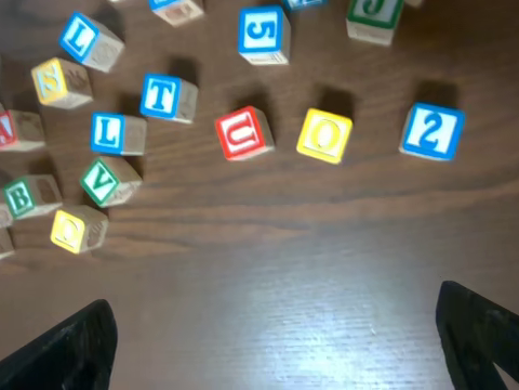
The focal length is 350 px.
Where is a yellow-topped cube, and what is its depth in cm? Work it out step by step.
Pixel: (60, 76)
Edges: (55, 59), (68, 108)
Size in the image = √((68 − 55)² + (108 − 59)²) = 51 px
Physical size ≈ 4.1 cm
Depth = focal length × physical size / size in the image = 350 × 4.1 / 51 = 28.1 cm
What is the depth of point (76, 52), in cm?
27.5
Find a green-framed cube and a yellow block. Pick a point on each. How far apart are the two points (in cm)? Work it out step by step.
Green-framed cube: pixel (110, 180), depth ≈ 27.6 cm
Yellow block: pixel (327, 128), depth ≈ 22.9 cm
Offset across the image ≈ 16.5 cm
Depth offset = 27.6 − 22.9 = 4.7 cm
Distance = √(offset across the image² + depth offset²) = √(16.5² + 4.7²) = 17.2 cm
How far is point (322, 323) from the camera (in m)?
0.271
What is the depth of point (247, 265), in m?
0.283
